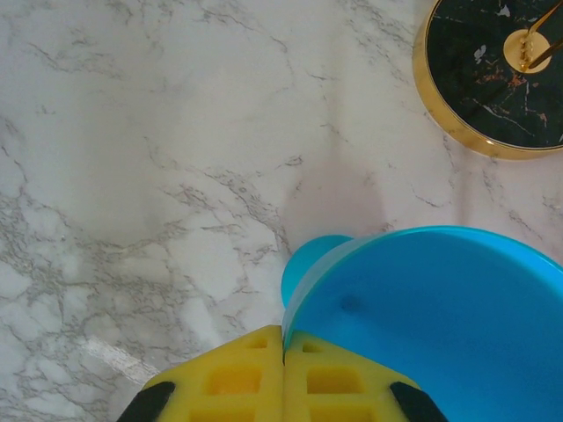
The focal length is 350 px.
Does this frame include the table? yes
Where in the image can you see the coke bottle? I can't tell, because I don't see any coke bottle.
